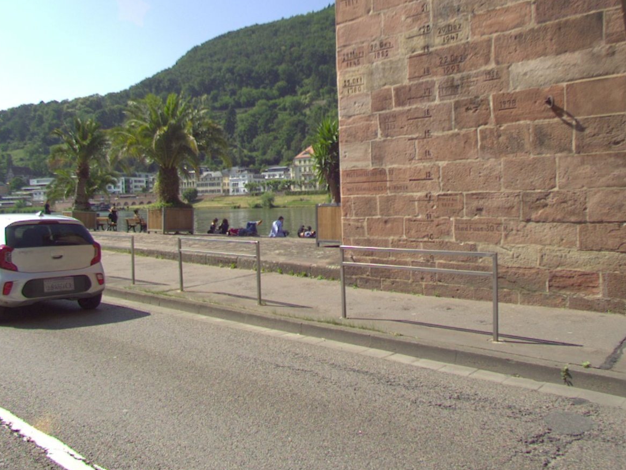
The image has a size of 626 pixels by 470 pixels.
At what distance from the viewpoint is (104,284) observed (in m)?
7.62

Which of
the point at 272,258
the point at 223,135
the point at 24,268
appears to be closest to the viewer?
the point at 24,268

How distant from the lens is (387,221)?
27.5ft

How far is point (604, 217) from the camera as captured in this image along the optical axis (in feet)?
21.2

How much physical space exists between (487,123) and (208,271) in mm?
7310

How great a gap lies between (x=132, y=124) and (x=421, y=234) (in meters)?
14.3

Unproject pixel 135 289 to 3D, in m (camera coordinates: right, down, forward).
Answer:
(-3.25, 0.96, 9.78)

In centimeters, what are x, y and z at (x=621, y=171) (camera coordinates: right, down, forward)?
(360, -72, 629)

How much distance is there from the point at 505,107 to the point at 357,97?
241cm

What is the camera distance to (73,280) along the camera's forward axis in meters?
7.33

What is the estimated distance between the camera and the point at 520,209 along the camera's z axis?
709 centimetres

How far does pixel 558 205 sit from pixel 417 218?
6.54ft

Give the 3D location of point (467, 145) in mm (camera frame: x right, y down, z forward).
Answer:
(2158, -1218, 7461)

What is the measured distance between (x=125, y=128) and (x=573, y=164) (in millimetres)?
15997

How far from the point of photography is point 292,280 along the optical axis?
1018 cm

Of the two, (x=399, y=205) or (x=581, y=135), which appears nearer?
(x=581, y=135)

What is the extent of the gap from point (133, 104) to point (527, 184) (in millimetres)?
16134

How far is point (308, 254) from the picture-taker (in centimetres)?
1210

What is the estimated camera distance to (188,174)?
26533 mm

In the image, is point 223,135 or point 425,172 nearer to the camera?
point 425,172

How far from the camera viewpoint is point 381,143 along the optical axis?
27.5 feet

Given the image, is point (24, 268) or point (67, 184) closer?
point (24, 268)

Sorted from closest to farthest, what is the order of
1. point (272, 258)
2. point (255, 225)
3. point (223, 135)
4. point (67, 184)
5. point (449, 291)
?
1. point (449, 291)
2. point (272, 258)
3. point (223, 135)
4. point (255, 225)
5. point (67, 184)
